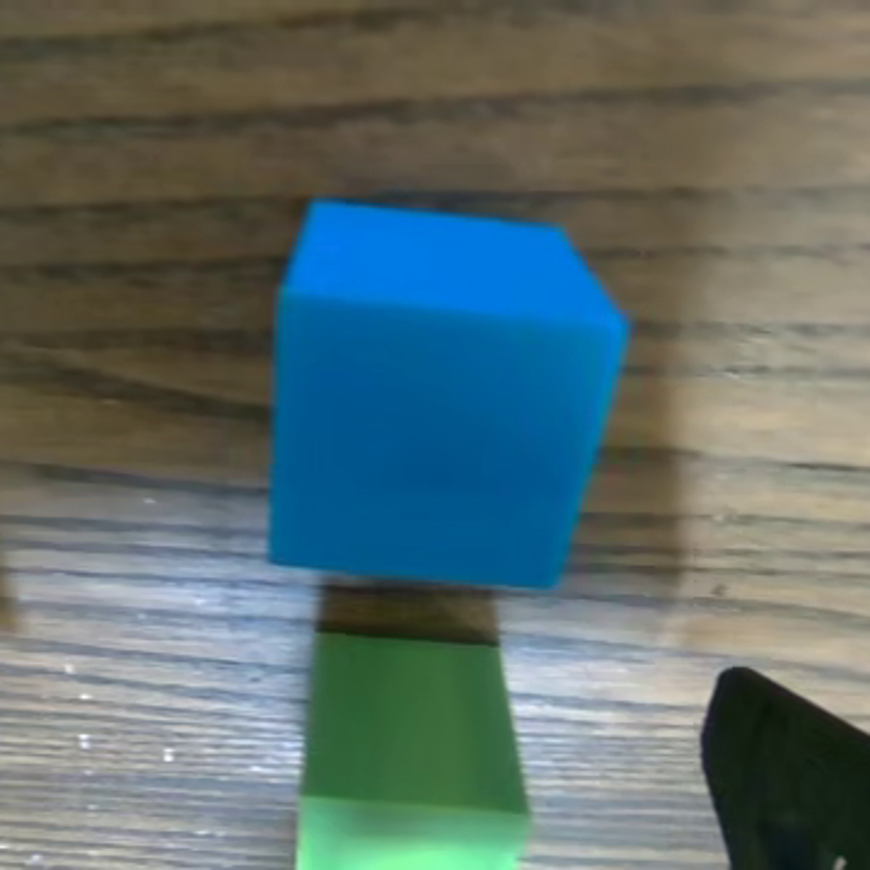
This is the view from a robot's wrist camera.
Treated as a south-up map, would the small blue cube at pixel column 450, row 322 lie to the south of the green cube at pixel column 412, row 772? Yes.
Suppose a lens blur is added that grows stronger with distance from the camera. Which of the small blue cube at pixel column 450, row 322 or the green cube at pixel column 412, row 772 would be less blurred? The small blue cube.
